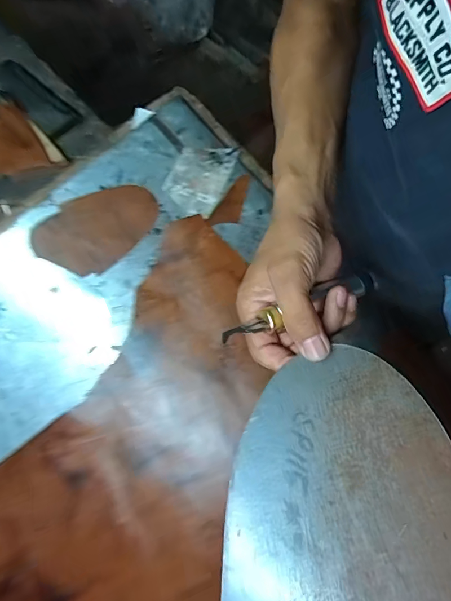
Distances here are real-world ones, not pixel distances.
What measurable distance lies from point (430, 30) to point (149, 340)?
0.406 metres

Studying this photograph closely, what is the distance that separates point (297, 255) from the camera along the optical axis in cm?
25.0

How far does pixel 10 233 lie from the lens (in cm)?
52.6

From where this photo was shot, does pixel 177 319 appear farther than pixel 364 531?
Yes

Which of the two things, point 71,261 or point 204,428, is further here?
point 71,261

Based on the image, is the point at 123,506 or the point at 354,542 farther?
the point at 123,506

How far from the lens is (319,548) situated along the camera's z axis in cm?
21.1

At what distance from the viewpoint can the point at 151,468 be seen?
451mm

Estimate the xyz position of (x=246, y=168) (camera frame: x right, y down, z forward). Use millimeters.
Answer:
(32, -179, 513)

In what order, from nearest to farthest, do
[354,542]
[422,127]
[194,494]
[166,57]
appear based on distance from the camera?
[354,542] → [422,127] → [194,494] → [166,57]

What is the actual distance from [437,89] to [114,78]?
161.8 cm

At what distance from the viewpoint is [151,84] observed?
61.97 inches

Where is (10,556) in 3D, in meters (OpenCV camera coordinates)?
(-0.228, 0.278, 0.446)

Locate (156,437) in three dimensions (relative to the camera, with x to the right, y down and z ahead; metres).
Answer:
(-0.077, 0.161, 0.460)

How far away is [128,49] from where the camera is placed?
1.496m

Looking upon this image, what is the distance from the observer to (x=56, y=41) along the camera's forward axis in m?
1.475

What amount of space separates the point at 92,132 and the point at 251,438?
519mm

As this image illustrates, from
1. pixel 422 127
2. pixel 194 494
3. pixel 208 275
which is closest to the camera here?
pixel 422 127

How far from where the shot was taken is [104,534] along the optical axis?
17.43 inches

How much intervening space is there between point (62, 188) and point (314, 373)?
438 mm

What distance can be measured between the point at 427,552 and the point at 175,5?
1764mm

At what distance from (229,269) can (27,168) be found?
31.6 cm

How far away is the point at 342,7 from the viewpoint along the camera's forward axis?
11.65 inches
